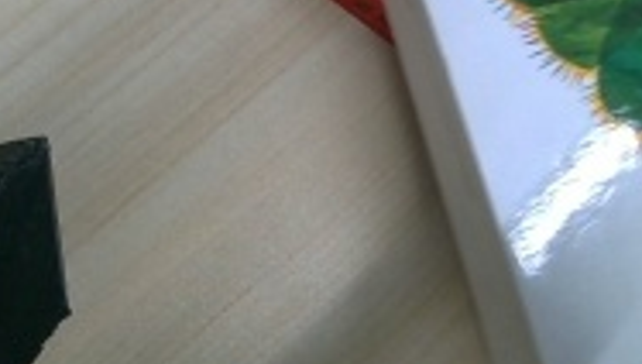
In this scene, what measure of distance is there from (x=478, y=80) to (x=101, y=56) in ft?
0.223

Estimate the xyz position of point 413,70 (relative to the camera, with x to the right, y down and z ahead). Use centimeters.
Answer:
(1.7, -2.0, 13.4)

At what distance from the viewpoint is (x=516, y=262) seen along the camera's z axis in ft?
0.392

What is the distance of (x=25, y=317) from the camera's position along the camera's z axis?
0.078 m

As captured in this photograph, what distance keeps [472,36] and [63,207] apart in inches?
2.99

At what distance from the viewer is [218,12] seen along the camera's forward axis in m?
0.142

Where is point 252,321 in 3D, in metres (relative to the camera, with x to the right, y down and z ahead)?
(-0.012, 0.024, 0.132)

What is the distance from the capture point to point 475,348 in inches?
5.52

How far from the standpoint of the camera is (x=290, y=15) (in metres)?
0.146

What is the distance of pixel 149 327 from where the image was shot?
0.419ft

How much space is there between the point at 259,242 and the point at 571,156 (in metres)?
0.057

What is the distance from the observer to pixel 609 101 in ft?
0.426

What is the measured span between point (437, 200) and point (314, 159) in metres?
0.026

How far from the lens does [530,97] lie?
4.98 inches

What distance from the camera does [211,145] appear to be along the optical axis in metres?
0.137

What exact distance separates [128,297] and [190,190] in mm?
21

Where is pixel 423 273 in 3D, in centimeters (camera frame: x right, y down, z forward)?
(1.9, 1.7, 14.1)

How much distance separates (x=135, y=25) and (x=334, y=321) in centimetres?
6.5
